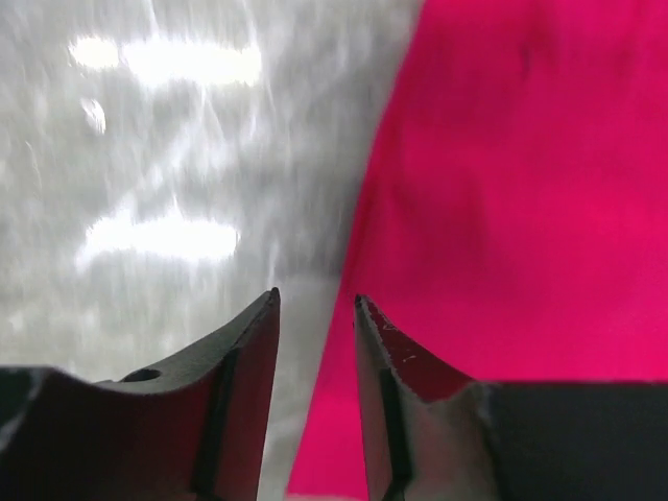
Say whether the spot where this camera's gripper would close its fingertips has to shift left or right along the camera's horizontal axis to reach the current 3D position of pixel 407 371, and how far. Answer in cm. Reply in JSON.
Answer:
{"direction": "right", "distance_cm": 2.1}

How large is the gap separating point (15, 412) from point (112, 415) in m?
0.01

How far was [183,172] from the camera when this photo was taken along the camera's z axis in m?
0.16

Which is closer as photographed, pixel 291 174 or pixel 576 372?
pixel 291 174

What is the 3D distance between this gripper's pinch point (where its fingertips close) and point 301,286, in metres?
0.04

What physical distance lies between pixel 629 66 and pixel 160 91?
18.3 centimetres

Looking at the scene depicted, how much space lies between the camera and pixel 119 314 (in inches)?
7.29

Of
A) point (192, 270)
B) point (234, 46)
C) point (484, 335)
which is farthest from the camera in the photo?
point (484, 335)

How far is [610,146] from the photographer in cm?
17.0

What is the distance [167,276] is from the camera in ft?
0.59

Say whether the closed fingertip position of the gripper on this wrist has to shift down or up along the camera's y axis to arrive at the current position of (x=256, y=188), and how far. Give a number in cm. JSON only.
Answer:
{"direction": "up", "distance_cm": 4.4}

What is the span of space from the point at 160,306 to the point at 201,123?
0.08 metres

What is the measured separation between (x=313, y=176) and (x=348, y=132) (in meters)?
0.02

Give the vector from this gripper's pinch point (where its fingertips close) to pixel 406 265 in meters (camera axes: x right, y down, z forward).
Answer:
(0.039, -0.012, 0.036)

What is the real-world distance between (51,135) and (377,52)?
0.13m

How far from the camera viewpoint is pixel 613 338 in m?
0.21

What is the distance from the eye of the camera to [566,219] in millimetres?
180

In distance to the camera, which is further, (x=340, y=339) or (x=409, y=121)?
(x=340, y=339)

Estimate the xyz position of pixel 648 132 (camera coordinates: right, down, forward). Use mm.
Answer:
(132, -51, 169)

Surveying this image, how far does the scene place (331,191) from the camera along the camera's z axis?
0.17m

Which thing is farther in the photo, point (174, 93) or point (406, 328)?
point (406, 328)

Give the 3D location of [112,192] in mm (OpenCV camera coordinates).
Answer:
(-89, -25, 164)

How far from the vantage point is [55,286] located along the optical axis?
177 millimetres

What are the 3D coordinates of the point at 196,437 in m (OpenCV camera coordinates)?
(-0.021, 0.029, 0.064)

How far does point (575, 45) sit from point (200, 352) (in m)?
0.17

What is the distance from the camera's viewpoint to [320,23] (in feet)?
0.49

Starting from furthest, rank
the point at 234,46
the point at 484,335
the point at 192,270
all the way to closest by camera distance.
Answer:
the point at 484,335 → the point at 192,270 → the point at 234,46
